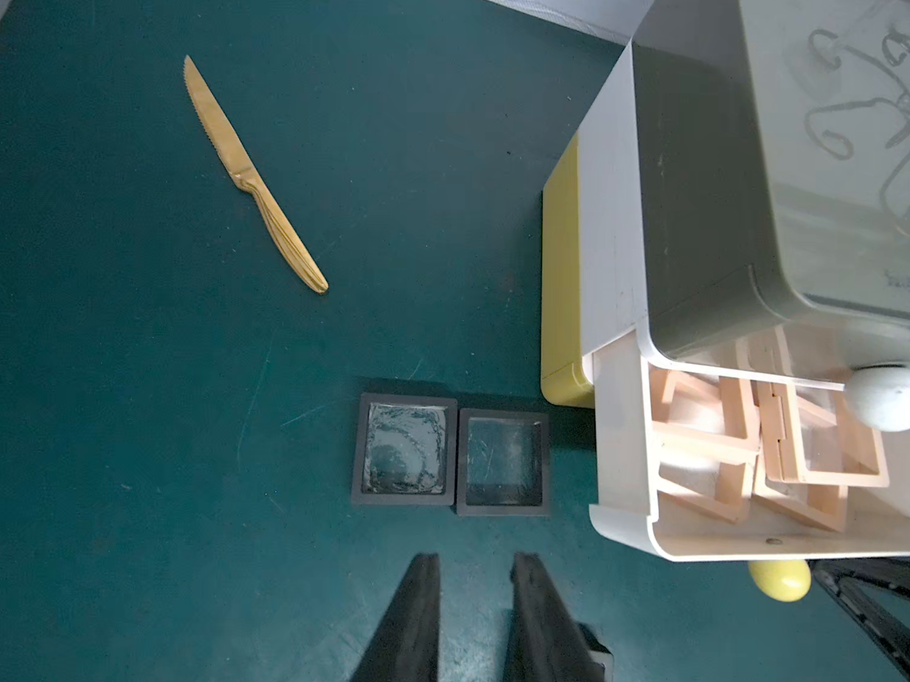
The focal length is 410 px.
1. How far forward of the tool tip is the gold knife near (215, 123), along the tool axis in centimetres? Leave out the unit.
30.1
2. so is the gold knife left of the tool tip or what
Reply YES or NO.
YES.
